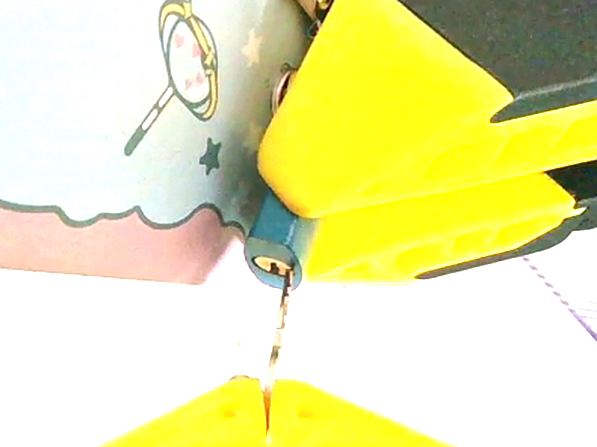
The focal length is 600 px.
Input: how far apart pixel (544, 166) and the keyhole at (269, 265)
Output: I'd say 52mm.
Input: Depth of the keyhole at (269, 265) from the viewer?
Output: The depth is 109mm.
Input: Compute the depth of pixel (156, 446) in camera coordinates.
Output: 72mm, roughly.
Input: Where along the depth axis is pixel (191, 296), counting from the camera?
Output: Depth: 259mm.
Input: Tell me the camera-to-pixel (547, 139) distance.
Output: That's 98mm.
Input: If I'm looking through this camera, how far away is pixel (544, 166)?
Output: About 106mm.
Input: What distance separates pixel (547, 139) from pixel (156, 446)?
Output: Around 75mm.
